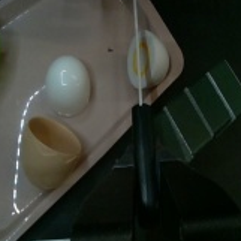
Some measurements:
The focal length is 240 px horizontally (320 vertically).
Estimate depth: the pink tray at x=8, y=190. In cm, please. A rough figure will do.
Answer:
20
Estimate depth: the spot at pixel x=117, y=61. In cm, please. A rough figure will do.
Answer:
24
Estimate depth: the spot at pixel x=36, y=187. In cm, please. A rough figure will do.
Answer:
20
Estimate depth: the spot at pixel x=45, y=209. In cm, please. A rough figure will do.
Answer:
19
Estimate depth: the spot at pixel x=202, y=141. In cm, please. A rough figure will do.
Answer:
19
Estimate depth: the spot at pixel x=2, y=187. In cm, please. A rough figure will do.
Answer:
20
